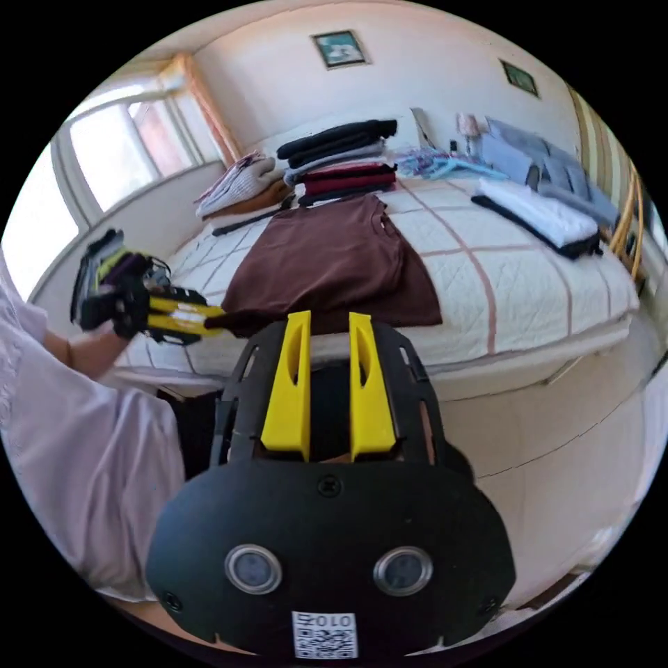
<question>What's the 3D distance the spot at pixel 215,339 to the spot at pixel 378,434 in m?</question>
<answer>0.453m or so.</answer>
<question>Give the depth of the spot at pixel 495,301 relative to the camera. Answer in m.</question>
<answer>0.274m from the camera.</answer>
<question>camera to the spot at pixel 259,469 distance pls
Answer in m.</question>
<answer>Its depth is about 0.048m.</answer>
